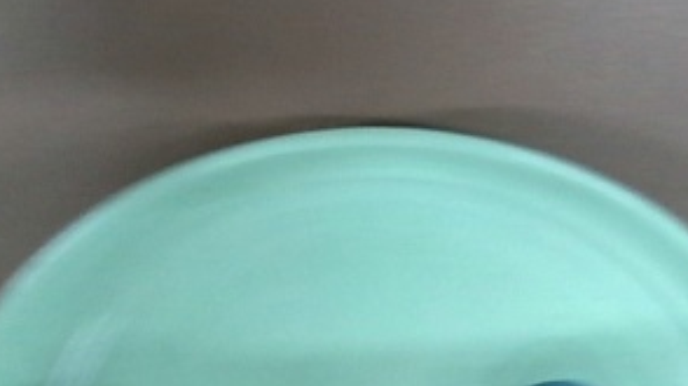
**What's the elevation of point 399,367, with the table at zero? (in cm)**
Point 399,367 is 0.0 cm above the table.

